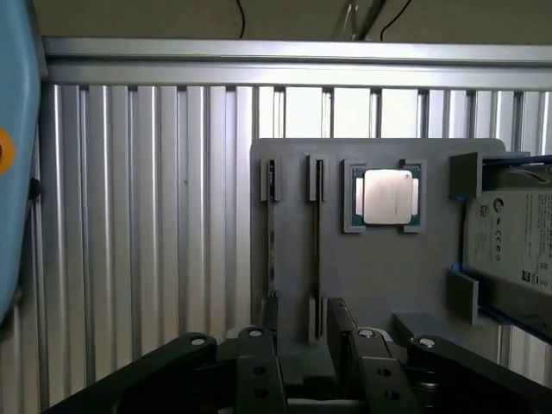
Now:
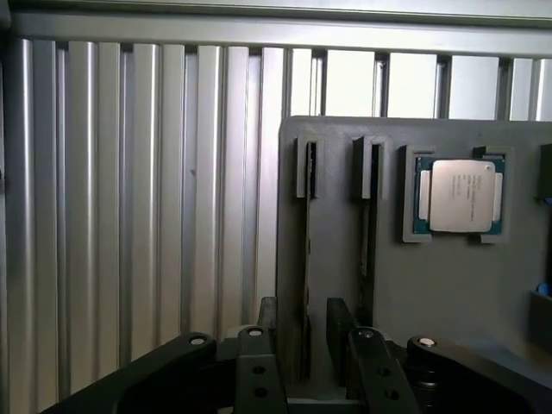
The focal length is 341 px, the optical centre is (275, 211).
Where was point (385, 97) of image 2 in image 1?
[332, 120]
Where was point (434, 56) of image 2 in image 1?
[368, 89]
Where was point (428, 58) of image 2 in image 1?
[363, 90]
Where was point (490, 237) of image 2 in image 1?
[411, 227]
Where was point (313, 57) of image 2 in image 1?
[275, 91]
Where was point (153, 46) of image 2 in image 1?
[152, 87]
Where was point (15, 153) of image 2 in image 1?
[50, 171]
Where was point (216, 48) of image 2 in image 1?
[201, 88]
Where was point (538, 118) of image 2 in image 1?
[450, 134]
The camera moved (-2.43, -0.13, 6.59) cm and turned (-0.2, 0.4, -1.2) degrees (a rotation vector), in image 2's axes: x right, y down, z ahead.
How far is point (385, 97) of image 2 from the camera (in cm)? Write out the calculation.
In image 1: (332, 120)
Lens distortion: small
With the camera's turn undone = (332, 120) rotated by (0.2, -0.4, 1.2) degrees = (332, 120)
Shift in x = 332 - 385 = -53 px
Pixels from centre = 332 - 275 = 57 px
Depth = (focal length * move right - pixels from centre * move ahead) / shift = (341 * (-2.43) - 57 * 6.59) / (-53) = (-828.63 - 375.63) / (-53) = -1204.26 / (-53) = 22.7 cm
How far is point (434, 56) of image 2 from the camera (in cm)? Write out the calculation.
In image 1: (368, 89)
Lens distortion: small
With the camera's turn undone = (368, 89) rotated by (0.2, -0.4, 1.2) degrees = (368, 90)
Shift in x = 368 - 434 = -66 px
Pixels from centre = 368 - 275 = 93 px
Depth = (focal length * move right - pixels from centre * move ahead) / shift = (341 * (-2.43) - 93 * 6.59) / (-66) = (-828.63 - 612.87) / (-66) = -1441.5 / (-66) = 21.8 cm
